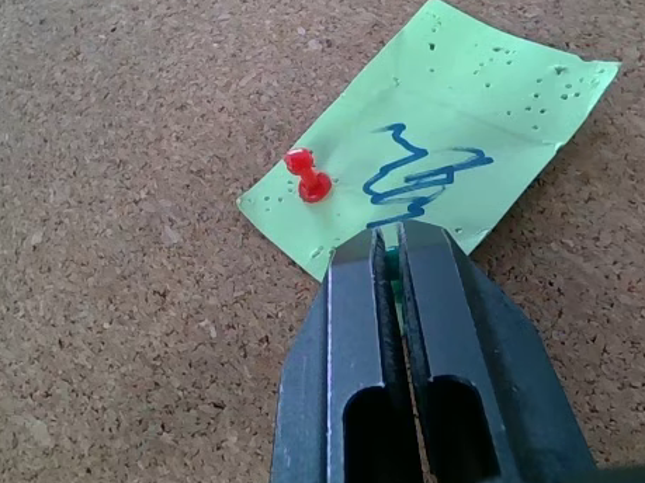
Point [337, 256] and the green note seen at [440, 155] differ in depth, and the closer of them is point [337, 256].
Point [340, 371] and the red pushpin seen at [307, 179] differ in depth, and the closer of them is point [340, 371].
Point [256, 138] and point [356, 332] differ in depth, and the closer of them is point [356, 332].
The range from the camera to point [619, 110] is 13.4 centimetres.
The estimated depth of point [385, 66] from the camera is 14.5 centimetres.
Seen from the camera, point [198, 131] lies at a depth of 14.9 centimetres.
